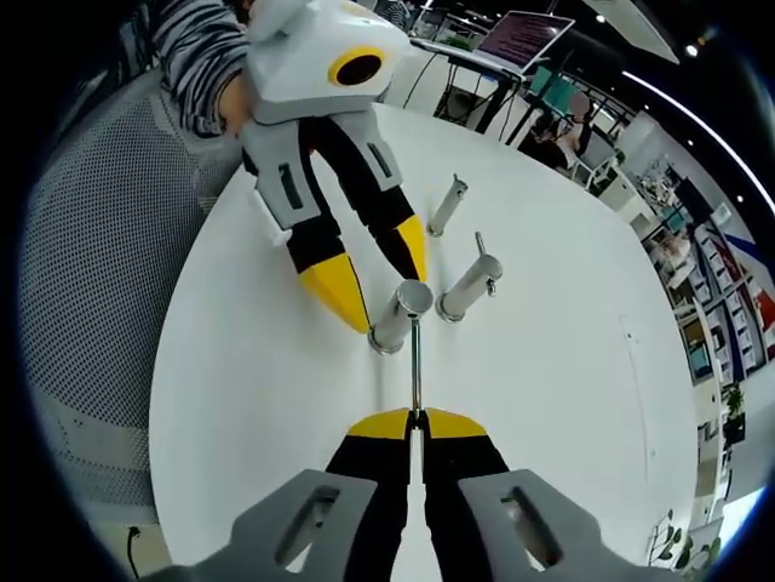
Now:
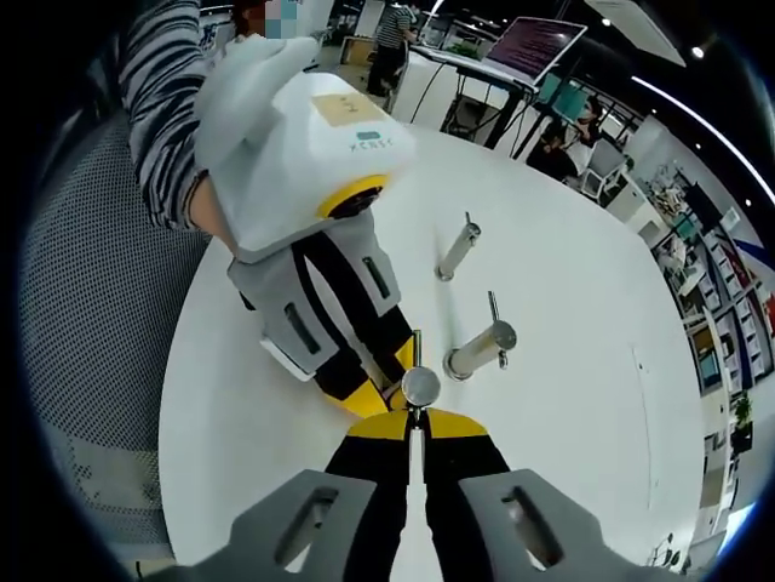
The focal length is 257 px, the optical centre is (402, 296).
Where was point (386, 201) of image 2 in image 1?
hidden
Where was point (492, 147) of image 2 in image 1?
[482, 132]
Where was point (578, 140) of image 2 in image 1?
[568, 132]
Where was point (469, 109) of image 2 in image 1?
[460, 101]
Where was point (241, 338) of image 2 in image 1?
[245, 281]
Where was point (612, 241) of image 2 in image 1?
[597, 223]
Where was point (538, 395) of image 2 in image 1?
[527, 345]
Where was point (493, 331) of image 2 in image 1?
[480, 264]
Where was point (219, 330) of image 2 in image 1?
[224, 274]
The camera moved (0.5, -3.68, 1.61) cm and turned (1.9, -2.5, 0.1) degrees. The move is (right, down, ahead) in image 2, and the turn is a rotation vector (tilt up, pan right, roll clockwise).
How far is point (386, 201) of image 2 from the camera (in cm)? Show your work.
Match in image 1: hidden, so can't triangulate
Depth ≈ 27.4 cm
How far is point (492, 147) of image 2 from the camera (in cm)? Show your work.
Match in image 1: (482, 132)
Lens distortion: too large to triangulate
Depth ≈ 69.5 cm
